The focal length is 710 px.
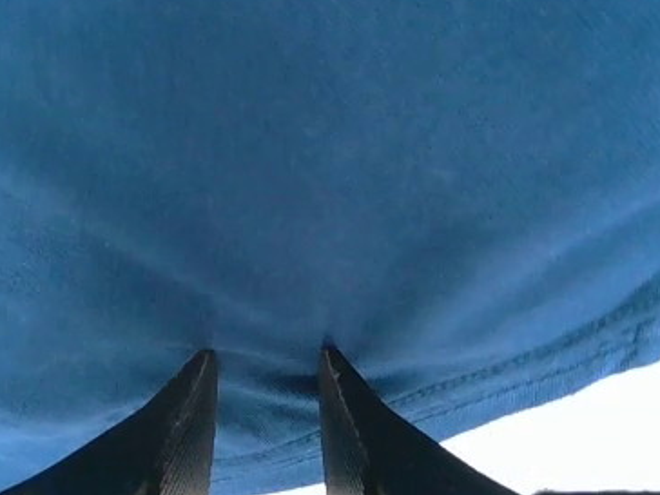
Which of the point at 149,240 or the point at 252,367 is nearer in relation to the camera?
the point at 149,240

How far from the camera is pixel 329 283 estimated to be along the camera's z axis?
126mm

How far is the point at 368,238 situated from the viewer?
11.8 cm

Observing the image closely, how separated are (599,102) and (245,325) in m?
0.071

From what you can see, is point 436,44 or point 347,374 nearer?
point 436,44

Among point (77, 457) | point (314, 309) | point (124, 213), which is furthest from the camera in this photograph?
point (314, 309)

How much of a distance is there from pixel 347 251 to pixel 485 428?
0.244 ft

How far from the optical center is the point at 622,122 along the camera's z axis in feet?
0.332

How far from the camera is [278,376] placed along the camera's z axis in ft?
0.475

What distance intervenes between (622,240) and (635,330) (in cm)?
2.5

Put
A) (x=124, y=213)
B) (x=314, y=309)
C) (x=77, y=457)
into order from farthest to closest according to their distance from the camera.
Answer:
(x=314, y=309) > (x=124, y=213) > (x=77, y=457)

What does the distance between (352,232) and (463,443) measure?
0.272 ft

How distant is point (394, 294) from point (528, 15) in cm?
5.4

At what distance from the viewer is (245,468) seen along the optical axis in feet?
0.544

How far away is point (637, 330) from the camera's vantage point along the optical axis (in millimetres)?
136

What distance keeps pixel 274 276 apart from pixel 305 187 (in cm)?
2.1

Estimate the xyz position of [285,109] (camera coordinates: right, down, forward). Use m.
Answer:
(-0.006, -0.019, 0.099)

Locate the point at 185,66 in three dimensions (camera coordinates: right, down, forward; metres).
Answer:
(-0.019, -0.024, 0.093)

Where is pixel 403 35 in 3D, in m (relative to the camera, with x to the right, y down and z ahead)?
(0.009, -0.027, 0.091)

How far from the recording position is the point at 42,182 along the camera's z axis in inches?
4.11

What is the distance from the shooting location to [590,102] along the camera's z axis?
0.326 feet

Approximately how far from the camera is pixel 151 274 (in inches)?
4.81

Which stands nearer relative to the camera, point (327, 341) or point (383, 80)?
point (383, 80)
